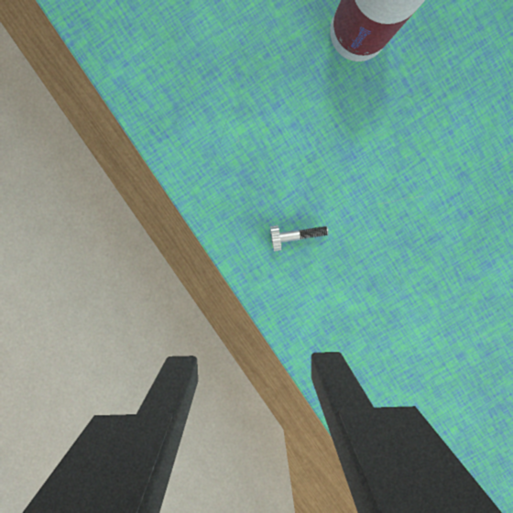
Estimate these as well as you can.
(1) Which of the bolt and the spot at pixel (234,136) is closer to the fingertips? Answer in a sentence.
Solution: The bolt is closer.
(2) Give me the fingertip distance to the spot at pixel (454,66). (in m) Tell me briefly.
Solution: Approximately 0.348 metres.
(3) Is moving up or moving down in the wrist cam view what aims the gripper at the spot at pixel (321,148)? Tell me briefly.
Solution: Looks like up.
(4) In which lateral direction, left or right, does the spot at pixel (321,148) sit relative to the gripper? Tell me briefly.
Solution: Right!
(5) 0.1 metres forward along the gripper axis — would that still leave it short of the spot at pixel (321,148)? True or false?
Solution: True
